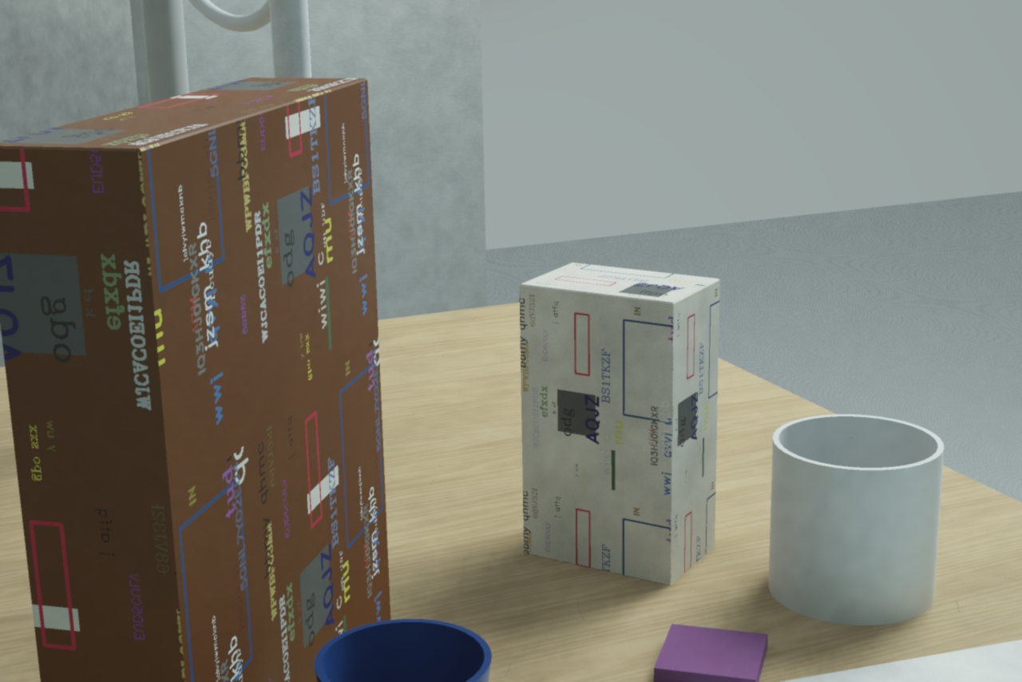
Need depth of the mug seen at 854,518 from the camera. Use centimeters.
Roughly 79.0 cm
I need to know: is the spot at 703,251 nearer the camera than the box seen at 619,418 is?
No
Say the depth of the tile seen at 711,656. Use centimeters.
Roughly 75.7 cm
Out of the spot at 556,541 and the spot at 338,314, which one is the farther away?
The spot at 556,541
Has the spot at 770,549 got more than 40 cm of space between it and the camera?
Yes
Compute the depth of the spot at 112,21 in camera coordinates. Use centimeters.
Roughly 422.3 cm
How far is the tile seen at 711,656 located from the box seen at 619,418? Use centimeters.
Roughly 15.0 cm
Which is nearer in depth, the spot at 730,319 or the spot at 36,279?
The spot at 36,279
